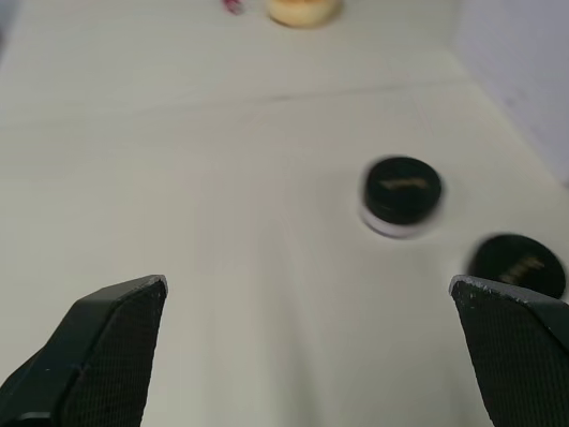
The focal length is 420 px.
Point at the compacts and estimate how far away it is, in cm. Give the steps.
Location: (401, 193)
Edges: (398, 238), (404, 156)
Size in pixels = sqrt((404 - 398)**2 + (238 - 156)**2) = 82 px
Actual size ~ 5.6 cm
Depth = focal length * actual size / size in pixels = 420 * 5.6 / 82 = 28.7 cm
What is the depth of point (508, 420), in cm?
7.8
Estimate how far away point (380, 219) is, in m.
0.265
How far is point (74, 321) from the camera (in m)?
0.070
